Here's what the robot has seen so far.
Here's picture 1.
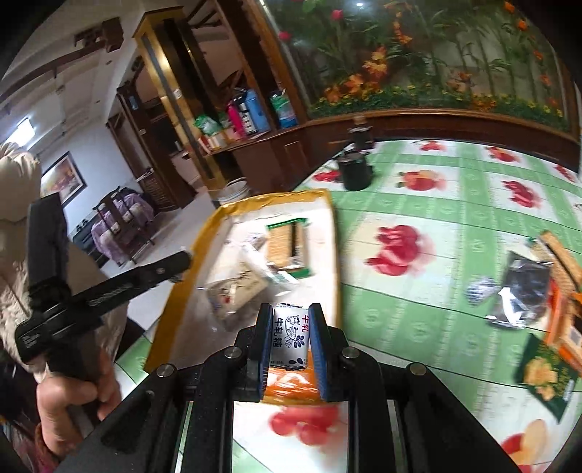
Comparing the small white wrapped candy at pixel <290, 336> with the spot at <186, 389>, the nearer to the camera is the spot at <186, 389>.
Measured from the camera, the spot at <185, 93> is one hundred fifty-one centimetres away.
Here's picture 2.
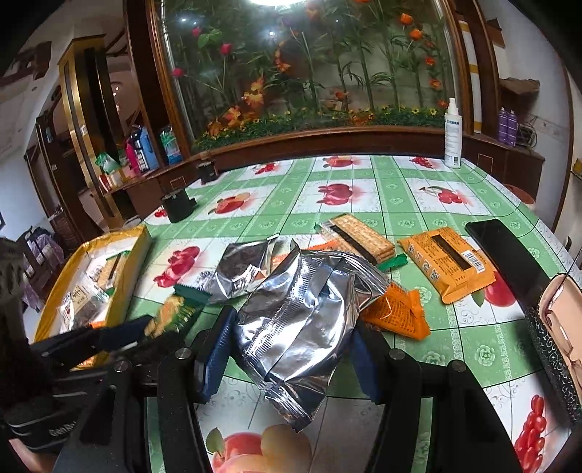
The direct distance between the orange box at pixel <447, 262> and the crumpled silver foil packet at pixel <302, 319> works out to seventeen centimetres.
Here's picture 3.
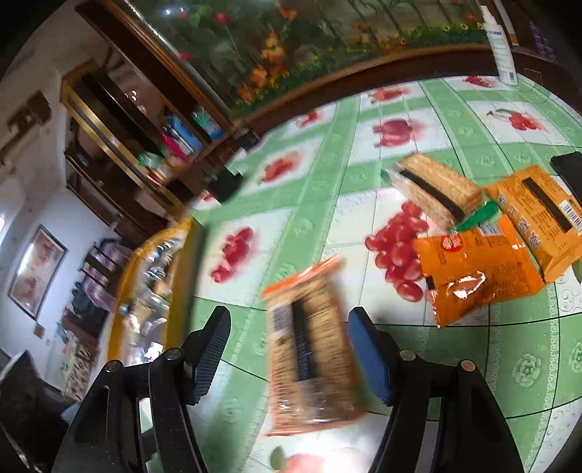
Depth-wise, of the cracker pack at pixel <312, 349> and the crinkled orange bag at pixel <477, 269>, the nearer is the crinkled orange bag.
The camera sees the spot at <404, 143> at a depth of twenty-three centimetres.
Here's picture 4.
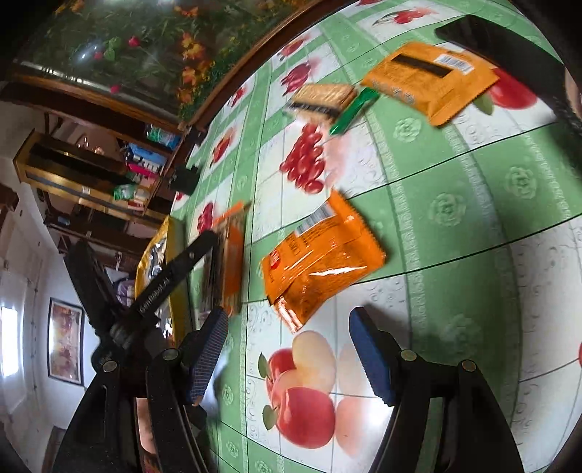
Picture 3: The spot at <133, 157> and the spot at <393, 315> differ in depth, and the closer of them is the spot at <393, 315>.
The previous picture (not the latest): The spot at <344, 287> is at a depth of seventeen centimetres.
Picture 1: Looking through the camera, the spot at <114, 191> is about two hundred seventeen centimetres away.
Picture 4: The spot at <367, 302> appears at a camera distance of twelve centimetres.
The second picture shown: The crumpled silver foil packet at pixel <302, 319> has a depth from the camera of ten centimetres.
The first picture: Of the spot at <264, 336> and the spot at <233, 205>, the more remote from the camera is the spot at <233, 205>.
